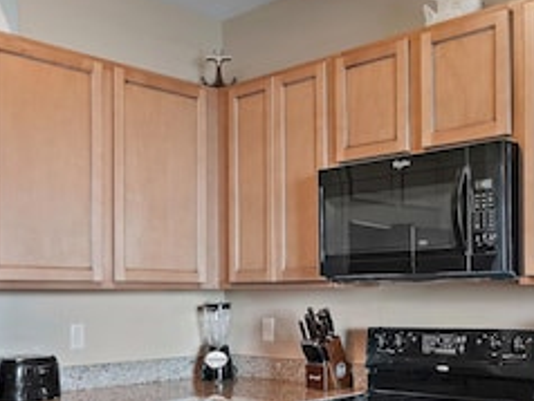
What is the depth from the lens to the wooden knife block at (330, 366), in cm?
303.9
